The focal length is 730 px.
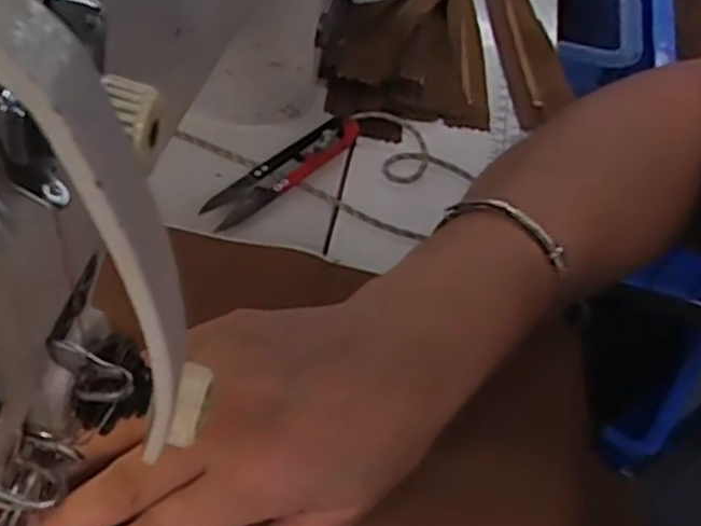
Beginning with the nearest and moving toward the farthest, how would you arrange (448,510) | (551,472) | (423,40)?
(448,510) → (551,472) → (423,40)

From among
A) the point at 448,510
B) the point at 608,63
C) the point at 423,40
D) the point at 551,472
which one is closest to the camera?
the point at 448,510

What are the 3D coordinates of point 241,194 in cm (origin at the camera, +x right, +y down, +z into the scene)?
(-5.6, -3.5, 37.1)

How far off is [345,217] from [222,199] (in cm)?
6.4

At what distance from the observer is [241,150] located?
0.424m

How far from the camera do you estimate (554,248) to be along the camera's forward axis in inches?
11.94

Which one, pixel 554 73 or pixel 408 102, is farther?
pixel 554 73

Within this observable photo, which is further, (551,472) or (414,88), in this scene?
(414,88)

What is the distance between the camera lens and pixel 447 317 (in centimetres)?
26.9

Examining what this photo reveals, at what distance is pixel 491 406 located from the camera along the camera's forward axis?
12.11 inches

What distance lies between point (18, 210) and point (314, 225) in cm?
26.0

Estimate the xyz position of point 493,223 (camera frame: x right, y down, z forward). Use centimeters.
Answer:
(5.7, -1.6, 30.6)

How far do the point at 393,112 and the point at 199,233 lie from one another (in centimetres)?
13.5

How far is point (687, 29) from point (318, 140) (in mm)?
512

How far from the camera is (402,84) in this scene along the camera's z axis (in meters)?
0.419

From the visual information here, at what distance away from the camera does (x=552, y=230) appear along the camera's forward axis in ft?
1.014

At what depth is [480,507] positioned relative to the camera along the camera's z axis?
0.291m

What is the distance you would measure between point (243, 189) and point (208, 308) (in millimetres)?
67

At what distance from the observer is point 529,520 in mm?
300

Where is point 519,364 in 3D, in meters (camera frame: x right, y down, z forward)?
(0.069, 0.042, 0.318)

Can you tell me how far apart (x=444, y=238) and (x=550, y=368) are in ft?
0.257

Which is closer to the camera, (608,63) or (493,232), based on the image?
(493,232)

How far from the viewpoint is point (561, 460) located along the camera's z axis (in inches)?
12.93
